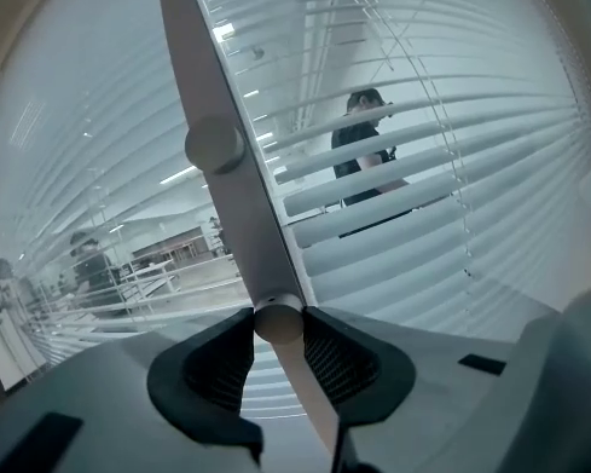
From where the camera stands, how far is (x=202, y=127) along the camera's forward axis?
0.09 metres

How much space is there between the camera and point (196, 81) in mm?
86

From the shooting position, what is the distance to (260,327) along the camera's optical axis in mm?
92

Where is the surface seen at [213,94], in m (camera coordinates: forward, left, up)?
(0.087, 0.050, 0.088)

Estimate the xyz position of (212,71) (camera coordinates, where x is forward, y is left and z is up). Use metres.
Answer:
(0.089, 0.056, 0.114)

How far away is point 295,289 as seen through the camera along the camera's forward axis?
0.11 m

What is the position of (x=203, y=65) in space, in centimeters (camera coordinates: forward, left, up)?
(8.4, 6.0, 11.5)

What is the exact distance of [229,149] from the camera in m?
0.09

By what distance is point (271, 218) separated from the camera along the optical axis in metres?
0.11

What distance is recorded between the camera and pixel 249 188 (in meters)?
0.10

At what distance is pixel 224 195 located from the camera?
95 mm

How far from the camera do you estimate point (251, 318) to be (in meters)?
0.09
